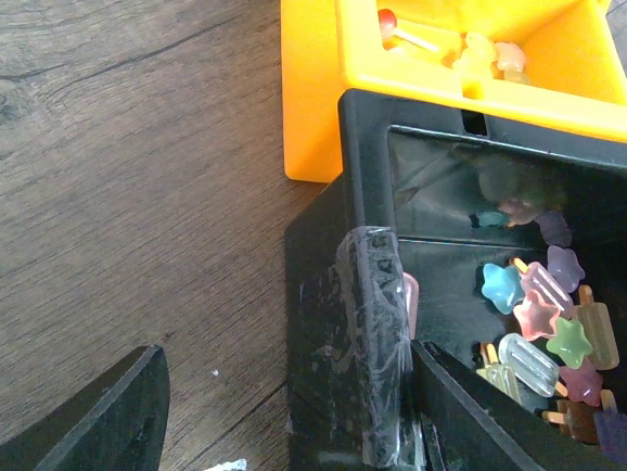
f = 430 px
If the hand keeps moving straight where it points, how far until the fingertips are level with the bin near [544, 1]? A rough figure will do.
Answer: 16cm
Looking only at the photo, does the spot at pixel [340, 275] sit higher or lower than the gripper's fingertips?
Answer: higher
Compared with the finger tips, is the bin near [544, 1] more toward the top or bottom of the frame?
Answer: top
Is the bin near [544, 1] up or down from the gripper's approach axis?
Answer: up
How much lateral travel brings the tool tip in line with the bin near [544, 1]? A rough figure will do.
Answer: right: 13cm
